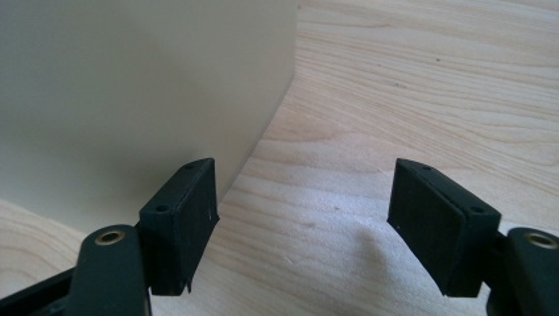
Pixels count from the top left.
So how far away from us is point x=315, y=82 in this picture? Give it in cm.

Maybe 16.7 cm.

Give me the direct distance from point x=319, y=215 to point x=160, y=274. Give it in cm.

Just about 7.3 cm.

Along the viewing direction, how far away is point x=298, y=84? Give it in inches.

That's 6.6 in.

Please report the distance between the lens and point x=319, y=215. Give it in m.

Looks like 0.124 m.

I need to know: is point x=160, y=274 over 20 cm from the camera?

no

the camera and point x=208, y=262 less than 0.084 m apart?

no

